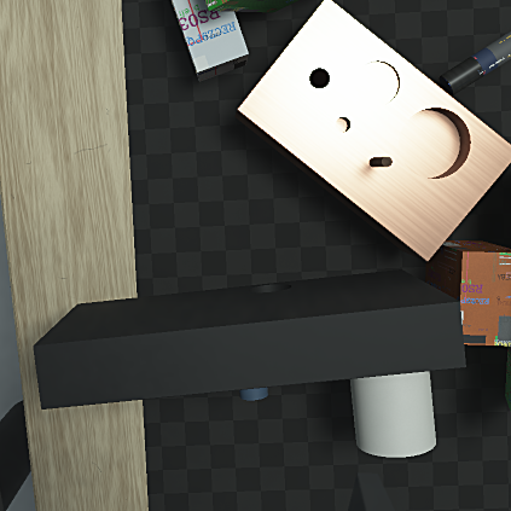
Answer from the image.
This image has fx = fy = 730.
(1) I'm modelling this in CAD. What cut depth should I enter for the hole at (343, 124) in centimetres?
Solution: 1.3
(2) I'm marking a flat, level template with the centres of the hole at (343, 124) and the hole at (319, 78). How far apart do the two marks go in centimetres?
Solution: 2.8
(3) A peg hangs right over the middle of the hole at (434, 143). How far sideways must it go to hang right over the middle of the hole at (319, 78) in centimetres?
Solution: 7.2
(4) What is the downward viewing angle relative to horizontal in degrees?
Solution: 83
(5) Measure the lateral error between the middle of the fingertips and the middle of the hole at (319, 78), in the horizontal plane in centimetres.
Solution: 12.3
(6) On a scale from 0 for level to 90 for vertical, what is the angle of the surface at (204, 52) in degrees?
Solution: 0
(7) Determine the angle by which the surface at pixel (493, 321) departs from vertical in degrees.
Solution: 90
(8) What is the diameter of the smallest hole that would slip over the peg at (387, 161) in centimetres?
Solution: 0.5
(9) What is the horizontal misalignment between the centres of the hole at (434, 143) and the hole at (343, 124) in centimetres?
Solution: 5.1
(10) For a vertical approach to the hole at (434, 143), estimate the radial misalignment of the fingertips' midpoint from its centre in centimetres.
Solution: 14.3
